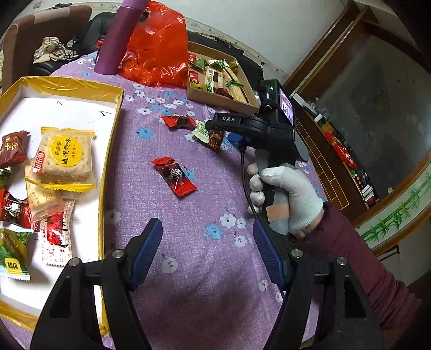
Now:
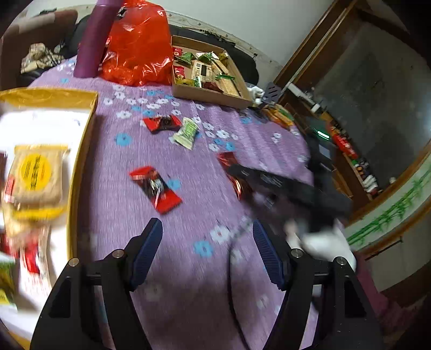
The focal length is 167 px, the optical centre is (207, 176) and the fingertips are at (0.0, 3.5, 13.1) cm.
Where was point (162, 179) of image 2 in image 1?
[180, 169]
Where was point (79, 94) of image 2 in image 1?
[105, 87]
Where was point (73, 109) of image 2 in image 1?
[98, 101]
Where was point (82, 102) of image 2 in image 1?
[108, 96]
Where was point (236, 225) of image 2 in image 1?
[242, 214]
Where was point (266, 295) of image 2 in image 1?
[267, 281]
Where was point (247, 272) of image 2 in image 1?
[251, 256]
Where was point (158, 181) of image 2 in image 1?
[177, 170]
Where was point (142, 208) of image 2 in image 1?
[162, 192]
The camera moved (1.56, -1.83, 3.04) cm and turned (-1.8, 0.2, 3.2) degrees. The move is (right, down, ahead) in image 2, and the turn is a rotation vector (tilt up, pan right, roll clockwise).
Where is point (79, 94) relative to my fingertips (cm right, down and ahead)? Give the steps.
In image 1: (105, 87)
Lens distortion: too large to triangulate
Estimated depth ≈ 16.7 cm
Right of the camera ≈ -19.0 cm
Down from the camera ≈ -12.2 cm
Offset = (right, down, depth) - fingertips = (-19.0, -12.2, 16.7) - (0.0, 3.5, 13.1) = (-19.0, -15.7, 3.6) cm
If I closed now, would that point be between the fingertips? no
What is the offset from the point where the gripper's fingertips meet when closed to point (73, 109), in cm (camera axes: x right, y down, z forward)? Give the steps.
In image 1: (98, 101)
Lens distortion: too large to triangulate
Estimated depth ≈ 17.9 cm
Right of the camera ≈ -20.8 cm
Down from the camera ≈ -10.4 cm
Offset = (right, down, depth) - fingertips = (-20.8, -10.4, 17.9) - (0.0, 3.5, 13.1) = (-20.8, -13.9, 4.8) cm
If I closed now, would that point be between the fingertips? no
